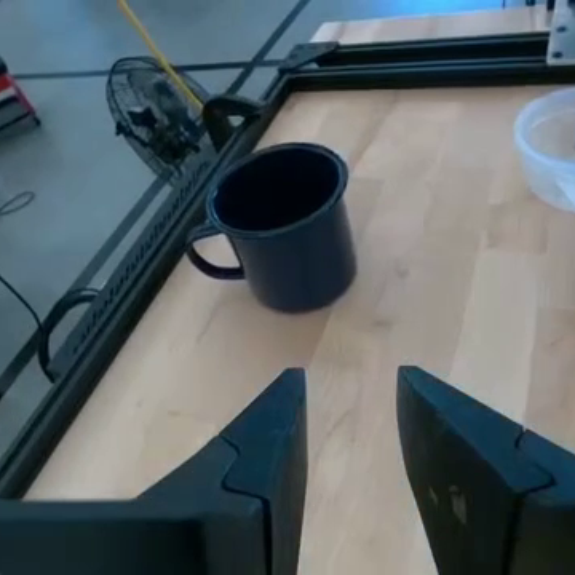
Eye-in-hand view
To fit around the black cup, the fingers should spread 112 millimetres.
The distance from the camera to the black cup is 409 millimetres.
